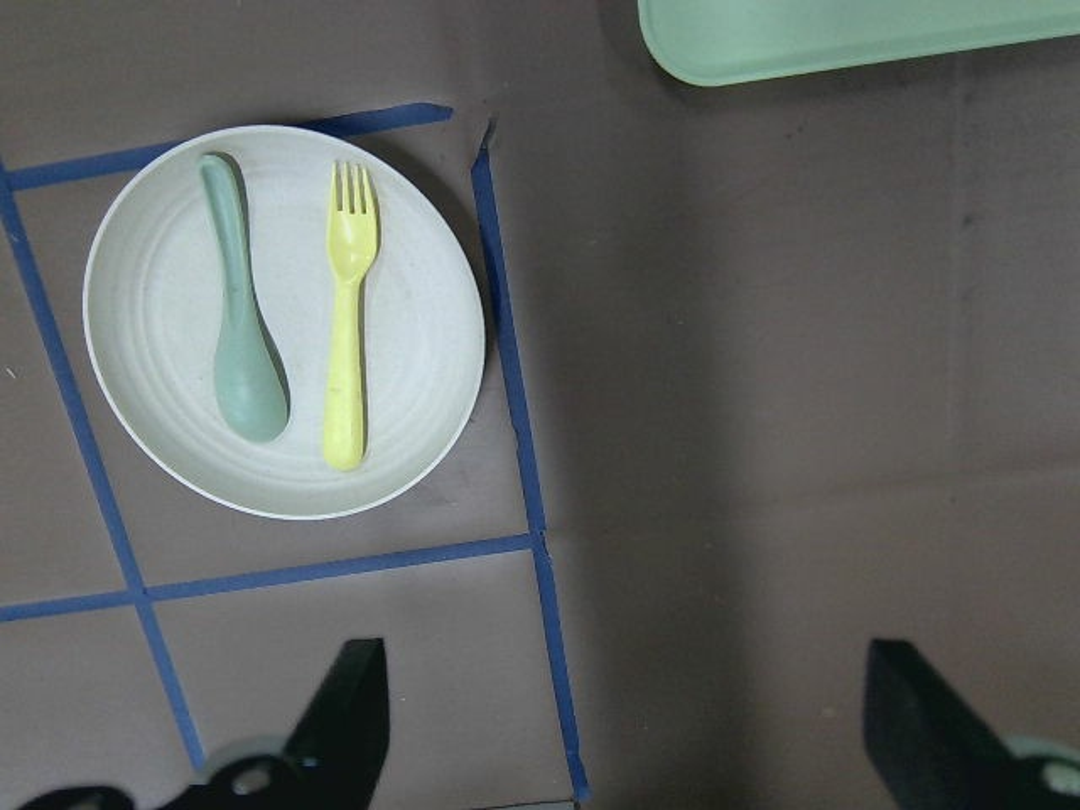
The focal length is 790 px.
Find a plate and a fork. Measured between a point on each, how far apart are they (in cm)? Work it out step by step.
Plate: pixel (152, 291), depth: about 41.1 cm
Fork: pixel (355, 210), depth: about 39.5 cm
Difference across the image: about 11.6 cm
Depth difference = 41.1 - 39.5 = 1.6 cm
Total distance = sqrt(difference across the image^2 + depth difference^2) = sqrt(11.6^2 + 1.6^2) = 11.7 cm
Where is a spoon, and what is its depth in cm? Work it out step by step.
Location: (248, 378)
Opposite edges: (217, 154), (258, 441)
Apparent span = sqrt((258 - 217)^2 + (441 - 154)^2) = 290 px
Actual span: about 15.1 cm
Depth = focal length * actual span / apparent span = 790 * 15.1 / 290 = 41.1 cm
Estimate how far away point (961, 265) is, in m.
0.42
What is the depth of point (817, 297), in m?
0.42
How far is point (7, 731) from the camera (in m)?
0.51
